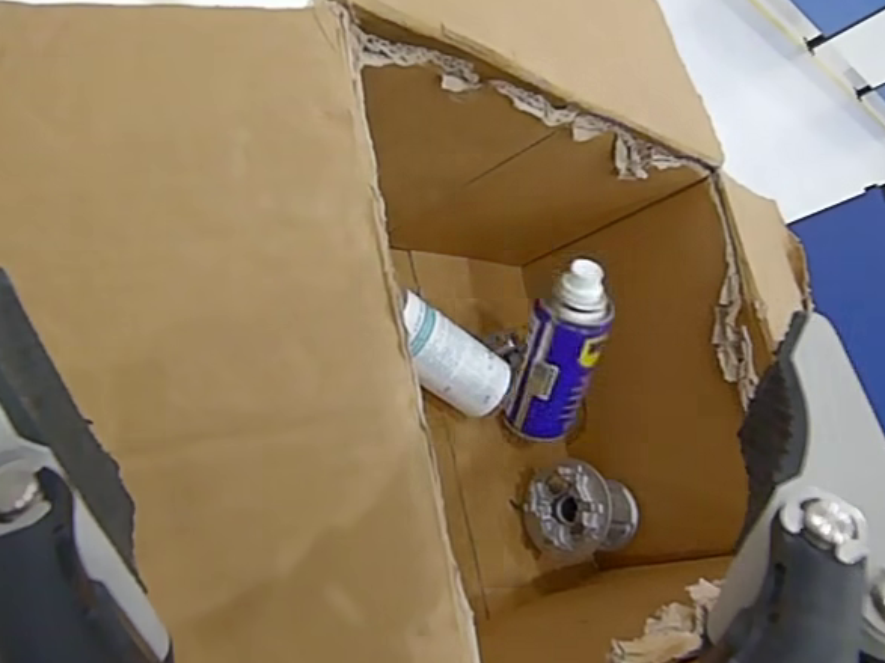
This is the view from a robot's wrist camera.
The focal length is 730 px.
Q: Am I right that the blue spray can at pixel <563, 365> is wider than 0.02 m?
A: yes
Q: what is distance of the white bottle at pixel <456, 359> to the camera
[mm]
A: around 392 mm
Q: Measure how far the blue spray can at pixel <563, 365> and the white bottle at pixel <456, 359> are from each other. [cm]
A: around 6.7 cm
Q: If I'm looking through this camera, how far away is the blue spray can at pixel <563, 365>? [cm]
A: around 41.5 cm
